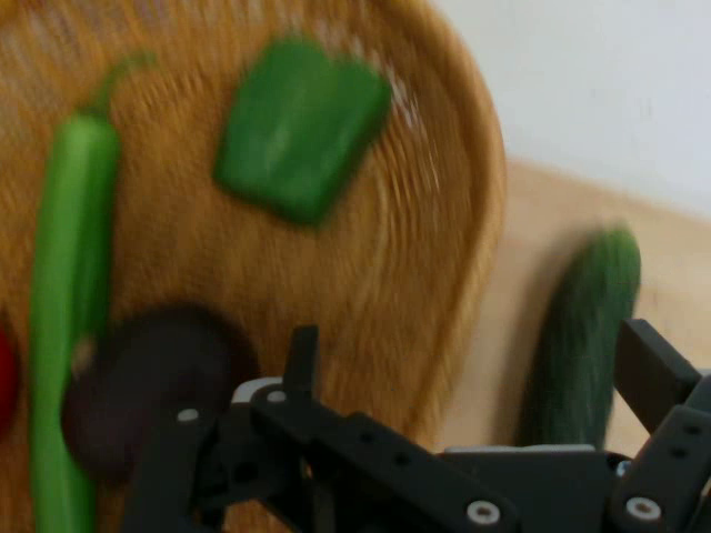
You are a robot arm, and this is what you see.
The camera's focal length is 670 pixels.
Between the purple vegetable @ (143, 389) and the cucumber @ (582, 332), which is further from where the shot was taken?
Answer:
The cucumber.
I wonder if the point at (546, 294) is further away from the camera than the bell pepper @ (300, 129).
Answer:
Yes.
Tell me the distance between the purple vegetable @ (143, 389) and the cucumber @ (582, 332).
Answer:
18.9 centimeters.
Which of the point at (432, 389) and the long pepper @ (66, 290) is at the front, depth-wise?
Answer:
The point at (432, 389).
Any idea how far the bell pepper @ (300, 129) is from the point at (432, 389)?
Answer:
12.3 centimeters.
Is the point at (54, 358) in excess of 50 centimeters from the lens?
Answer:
No.
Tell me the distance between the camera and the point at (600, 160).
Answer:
34.6 centimeters.
